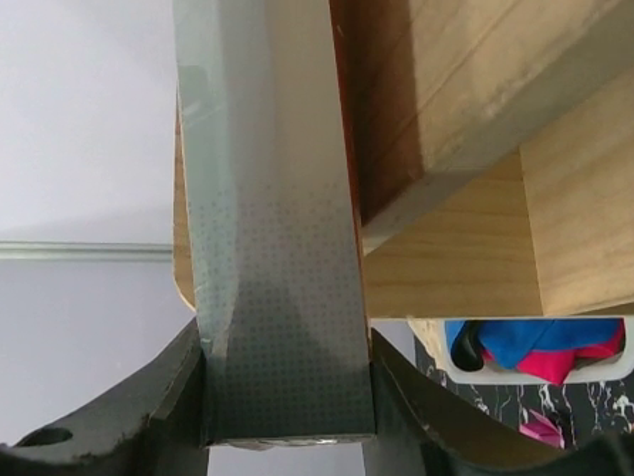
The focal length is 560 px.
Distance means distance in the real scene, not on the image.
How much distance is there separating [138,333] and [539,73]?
105.9cm

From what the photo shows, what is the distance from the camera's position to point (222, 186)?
0.116 m

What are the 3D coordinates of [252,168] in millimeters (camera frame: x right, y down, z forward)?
(-14, -14, 117)

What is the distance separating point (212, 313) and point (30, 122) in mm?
581

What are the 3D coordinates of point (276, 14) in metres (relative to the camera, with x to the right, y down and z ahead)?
(-0.009, -0.049, 0.122)

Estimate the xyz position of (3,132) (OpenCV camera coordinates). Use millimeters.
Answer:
(-351, -118, 610)

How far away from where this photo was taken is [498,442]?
6.8cm

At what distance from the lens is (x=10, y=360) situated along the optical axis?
986mm

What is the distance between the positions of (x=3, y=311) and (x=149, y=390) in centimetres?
106.9

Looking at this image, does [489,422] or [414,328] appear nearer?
[489,422]

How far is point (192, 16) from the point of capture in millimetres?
124

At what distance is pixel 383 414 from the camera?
0.315 ft

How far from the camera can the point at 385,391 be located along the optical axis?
9.4 centimetres

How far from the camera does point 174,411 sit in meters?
0.082

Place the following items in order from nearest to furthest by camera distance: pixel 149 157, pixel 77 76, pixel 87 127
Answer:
pixel 77 76 < pixel 87 127 < pixel 149 157

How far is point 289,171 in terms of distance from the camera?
0.382 feet

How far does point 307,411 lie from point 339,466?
1066 millimetres

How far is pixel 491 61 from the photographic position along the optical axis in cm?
9.8

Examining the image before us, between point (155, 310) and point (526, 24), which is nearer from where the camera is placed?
point (526, 24)

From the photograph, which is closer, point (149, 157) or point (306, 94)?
point (306, 94)

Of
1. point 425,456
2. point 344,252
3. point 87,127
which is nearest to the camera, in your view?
point 425,456

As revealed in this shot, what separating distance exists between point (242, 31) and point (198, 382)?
75 millimetres

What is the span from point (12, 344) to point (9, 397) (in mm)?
94
